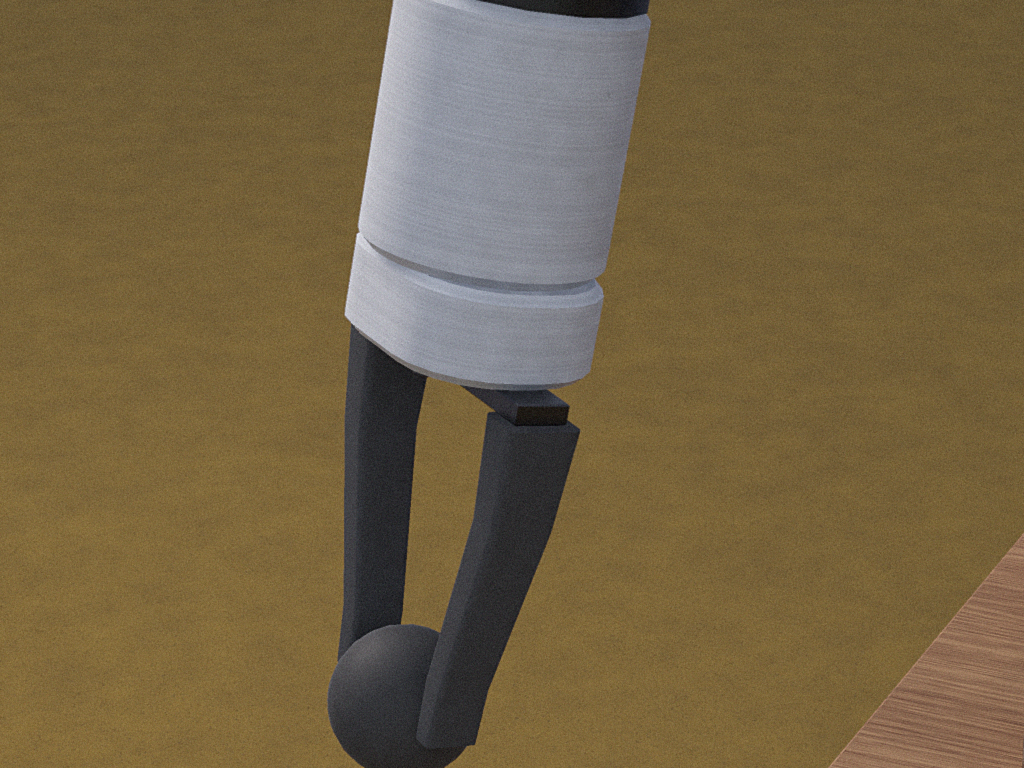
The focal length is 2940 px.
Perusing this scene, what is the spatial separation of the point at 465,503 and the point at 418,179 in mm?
2447

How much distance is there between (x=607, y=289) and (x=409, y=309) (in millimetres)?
3093

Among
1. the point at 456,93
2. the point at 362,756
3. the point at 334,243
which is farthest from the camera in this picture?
the point at 334,243

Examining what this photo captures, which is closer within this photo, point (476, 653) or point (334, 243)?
point (476, 653)

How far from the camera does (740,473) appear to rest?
325.6cm

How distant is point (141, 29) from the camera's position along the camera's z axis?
5.173 m

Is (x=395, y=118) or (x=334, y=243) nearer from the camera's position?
(x=395, y=118)

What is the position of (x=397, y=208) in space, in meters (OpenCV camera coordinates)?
(-0.029, -0.045, 0.752)

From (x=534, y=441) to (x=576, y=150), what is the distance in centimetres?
7.4

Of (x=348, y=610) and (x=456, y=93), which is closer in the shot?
(x=456, y=93)

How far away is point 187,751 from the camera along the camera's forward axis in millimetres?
2661

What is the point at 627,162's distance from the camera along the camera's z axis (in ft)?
14.374

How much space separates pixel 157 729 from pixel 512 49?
6.689ft

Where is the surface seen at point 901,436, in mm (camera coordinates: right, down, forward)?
(444, 60, 3354)

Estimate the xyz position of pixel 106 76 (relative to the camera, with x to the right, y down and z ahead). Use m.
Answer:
(-0.672, -0.509, 4.876)

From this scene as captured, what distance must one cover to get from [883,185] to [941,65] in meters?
0.695

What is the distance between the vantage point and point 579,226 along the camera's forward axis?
2.468ft

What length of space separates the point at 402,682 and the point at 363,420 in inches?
2.95

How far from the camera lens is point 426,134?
2.435 feet

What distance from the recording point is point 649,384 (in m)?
3.517

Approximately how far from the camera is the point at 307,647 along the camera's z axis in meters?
2.858

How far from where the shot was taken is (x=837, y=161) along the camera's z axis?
4.375 metres

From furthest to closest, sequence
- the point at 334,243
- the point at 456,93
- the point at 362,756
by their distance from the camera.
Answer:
the point at 334,243, the point at 362,756, the point at 456,93
